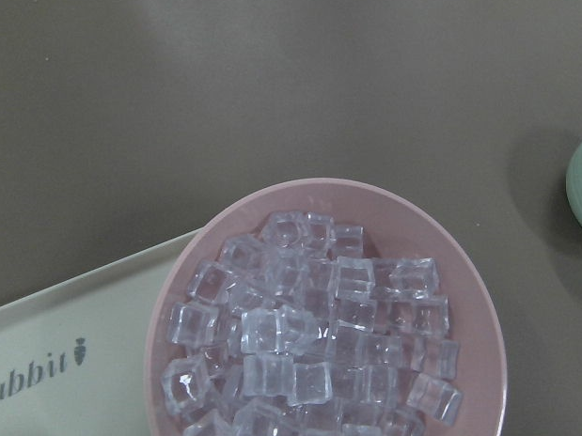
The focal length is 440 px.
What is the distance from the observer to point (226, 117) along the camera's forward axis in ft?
1.210

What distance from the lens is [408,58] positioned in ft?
1.426

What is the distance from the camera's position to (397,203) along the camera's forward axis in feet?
0.881

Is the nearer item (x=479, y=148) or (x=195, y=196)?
(x=195, y=196)

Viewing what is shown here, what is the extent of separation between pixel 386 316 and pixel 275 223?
99 mm

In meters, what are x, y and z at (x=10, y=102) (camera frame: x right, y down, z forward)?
(-0.212, -0.087, 0.331)

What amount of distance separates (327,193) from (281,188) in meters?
0.033

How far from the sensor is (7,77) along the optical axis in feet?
1.102

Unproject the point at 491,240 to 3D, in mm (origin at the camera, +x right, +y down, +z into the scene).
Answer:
(181, 20, 393)

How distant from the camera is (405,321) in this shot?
29.1cm

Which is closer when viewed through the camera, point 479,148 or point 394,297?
point 394,297

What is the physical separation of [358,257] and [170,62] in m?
0.230

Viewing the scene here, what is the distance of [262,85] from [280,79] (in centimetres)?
1.8

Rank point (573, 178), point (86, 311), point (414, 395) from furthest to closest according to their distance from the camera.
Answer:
1. point (573, 178)
2. point (86, 311)
3. point (414, 395)

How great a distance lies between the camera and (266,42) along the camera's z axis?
0.401 m

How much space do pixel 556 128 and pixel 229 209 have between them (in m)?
0.385

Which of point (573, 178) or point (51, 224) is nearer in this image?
point (51, 224)

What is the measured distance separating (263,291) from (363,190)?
0.285ft

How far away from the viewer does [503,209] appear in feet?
1.335

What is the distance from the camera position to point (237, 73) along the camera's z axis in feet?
1.260

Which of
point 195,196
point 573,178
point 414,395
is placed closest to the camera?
point 414,395

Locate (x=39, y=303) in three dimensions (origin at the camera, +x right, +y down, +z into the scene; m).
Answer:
(-0.167, 0.057, 0.290)

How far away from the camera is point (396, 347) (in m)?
0.285
